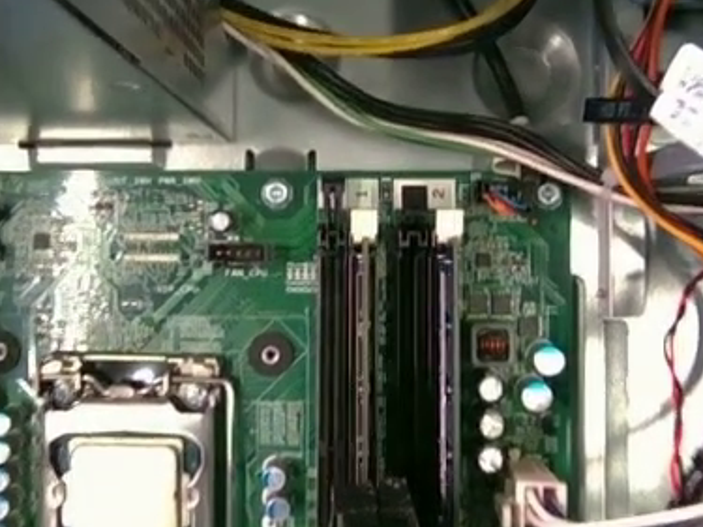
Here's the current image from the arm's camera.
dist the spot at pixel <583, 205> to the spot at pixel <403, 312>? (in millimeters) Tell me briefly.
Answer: Best guess: 58 millimetres.
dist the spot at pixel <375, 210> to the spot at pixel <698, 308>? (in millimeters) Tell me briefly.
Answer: Best guess: 99 millimetres.
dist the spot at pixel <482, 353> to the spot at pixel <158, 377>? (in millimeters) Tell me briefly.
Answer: Best guess: 86 millimetres.
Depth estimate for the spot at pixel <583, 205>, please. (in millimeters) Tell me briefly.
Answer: Around 203 millimetres.
